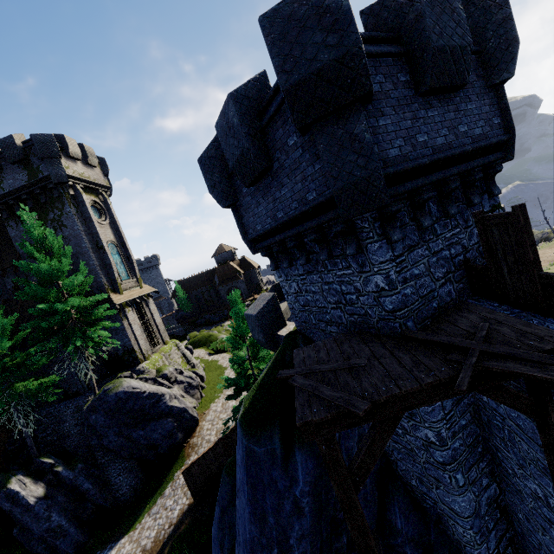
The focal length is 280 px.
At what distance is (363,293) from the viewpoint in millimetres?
6344

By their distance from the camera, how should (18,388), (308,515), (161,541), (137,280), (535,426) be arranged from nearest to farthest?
(535,426)
(308,515)
(161,541)
(18,388)
(137,280)

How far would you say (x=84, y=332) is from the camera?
1823 cm

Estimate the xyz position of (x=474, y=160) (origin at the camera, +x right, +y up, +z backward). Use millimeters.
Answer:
(4658, 2742, -6523)

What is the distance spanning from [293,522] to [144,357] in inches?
880

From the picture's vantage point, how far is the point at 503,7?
6328 millimetres

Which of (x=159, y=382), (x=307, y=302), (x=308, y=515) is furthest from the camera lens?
(x=159, y=382)

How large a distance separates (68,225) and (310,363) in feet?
83.0

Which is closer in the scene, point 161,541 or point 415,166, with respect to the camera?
point 415,166

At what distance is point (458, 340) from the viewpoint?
4.70 meters

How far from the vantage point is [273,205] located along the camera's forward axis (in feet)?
24.2

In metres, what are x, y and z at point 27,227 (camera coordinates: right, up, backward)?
(-15.58, 3.11, -17.28)

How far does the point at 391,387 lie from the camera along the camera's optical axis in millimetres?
4340

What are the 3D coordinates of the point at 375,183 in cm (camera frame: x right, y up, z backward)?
(175, 165, -493)

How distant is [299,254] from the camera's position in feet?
25.7

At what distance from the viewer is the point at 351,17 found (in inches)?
164

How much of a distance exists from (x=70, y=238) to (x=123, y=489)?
1979 centimetres

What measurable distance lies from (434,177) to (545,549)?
8.01 meters

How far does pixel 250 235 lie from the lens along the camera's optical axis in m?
9.32

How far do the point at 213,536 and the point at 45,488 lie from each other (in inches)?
573

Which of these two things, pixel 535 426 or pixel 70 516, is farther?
pixel 70 516

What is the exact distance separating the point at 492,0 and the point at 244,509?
13668 millimetres

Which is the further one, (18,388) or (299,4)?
(18,388)
